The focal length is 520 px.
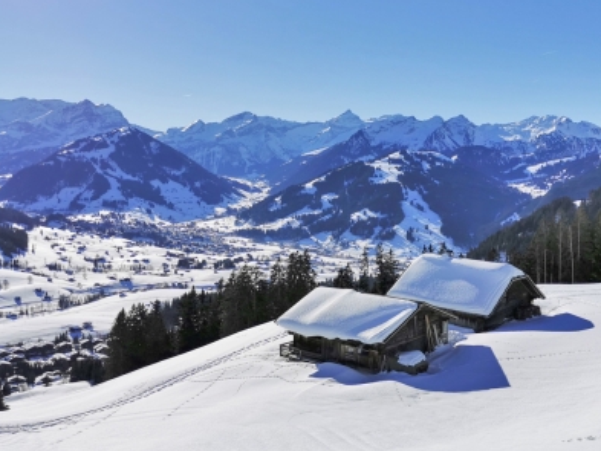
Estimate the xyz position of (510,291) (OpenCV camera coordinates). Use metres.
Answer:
(18.78, 5.90, 45.42)

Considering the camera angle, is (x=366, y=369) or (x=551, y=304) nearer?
(x=366, y=369)

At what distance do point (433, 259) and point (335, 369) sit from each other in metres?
20.4

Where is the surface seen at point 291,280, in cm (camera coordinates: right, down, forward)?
(-117, 746, 7036)

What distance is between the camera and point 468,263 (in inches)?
1932

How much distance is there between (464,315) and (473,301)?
160 centimetres

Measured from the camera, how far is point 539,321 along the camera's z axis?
4239 cm

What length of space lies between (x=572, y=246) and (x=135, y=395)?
64363 millimetres

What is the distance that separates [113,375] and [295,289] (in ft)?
84.2

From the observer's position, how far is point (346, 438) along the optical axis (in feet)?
71.7

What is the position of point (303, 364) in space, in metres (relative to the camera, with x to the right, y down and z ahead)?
(0.25, 9.75, 36.45)

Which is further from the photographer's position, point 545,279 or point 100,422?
point 545,279

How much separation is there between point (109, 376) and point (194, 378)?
38979 millimetres

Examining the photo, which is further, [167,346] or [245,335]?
[167,346]

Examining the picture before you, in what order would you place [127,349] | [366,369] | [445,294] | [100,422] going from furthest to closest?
[127,349], [445,294], [366,369], [100,422]

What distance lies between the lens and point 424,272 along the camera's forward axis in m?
49.2

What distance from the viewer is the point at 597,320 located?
129ft

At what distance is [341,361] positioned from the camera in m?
36.7

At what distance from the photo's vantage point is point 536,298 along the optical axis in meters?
48.5

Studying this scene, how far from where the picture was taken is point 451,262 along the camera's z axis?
49.8 meters

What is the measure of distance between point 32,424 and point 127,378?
13335 millimetres

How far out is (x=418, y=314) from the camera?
37.4 m

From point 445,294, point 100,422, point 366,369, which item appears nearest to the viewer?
point 100,422
